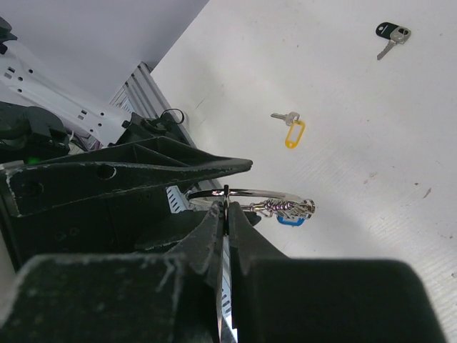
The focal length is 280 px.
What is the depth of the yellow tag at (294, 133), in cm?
47.3
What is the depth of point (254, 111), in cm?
51.9
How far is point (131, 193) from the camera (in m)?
0.150
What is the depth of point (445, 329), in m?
0.315
